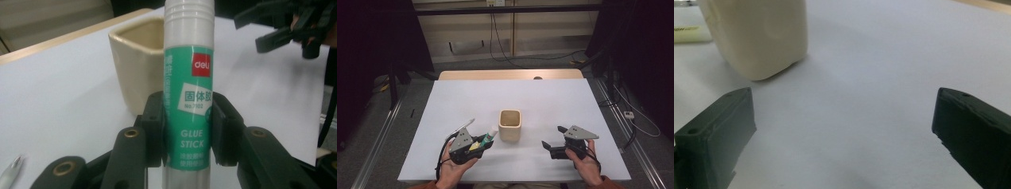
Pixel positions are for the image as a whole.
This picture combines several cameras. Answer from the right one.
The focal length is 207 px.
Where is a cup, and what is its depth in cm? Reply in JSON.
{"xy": [753, 16], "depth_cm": 15.9}
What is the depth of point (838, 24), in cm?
29.3
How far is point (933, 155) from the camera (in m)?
0.153
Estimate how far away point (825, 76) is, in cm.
21.6
